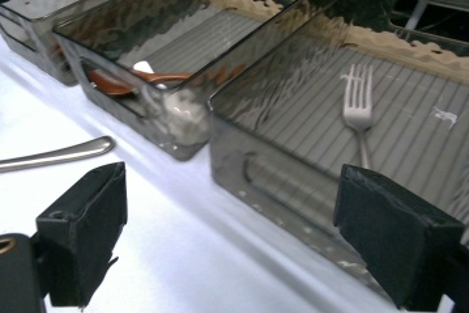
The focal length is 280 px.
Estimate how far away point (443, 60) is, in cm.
28.1
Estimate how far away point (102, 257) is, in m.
0.076
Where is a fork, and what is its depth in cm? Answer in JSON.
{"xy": [357, 106], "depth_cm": 26.2}
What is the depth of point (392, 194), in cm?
7.4
